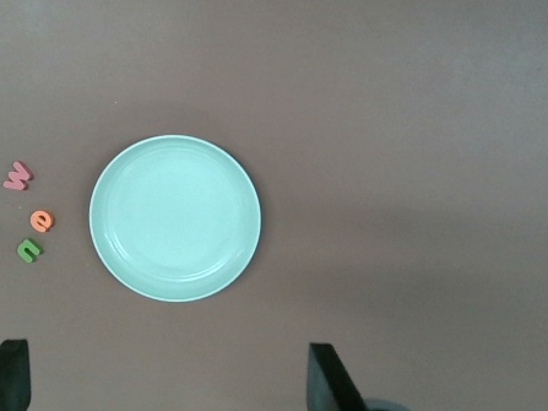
Along the approach vector, what's the offset from the TCP to the blue plate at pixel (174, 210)? In centimetres, please. No need to be exact.
=> Roughly 40 cm.
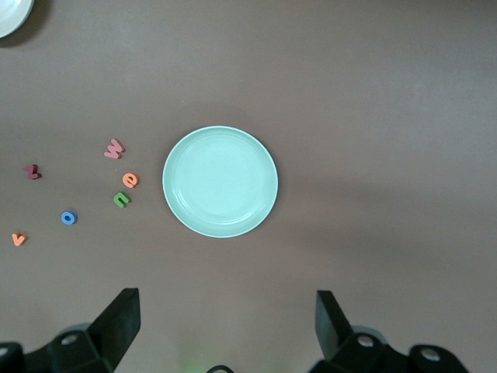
Along the approach vector, what's the offset from the TCP to the blue plate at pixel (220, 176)? In centimetres, please. No need to be exact.
=> Roughly 38 cm.
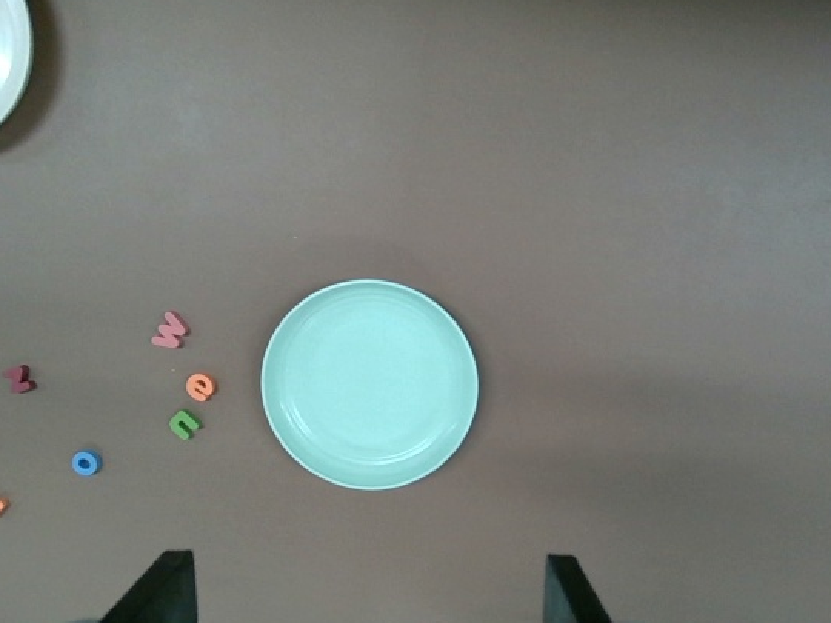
Along the approach vector, what's the offset from the TCP to the blue plate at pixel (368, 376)? In centimetres, please. No need to be exact.
=> Roughly 40 cm.
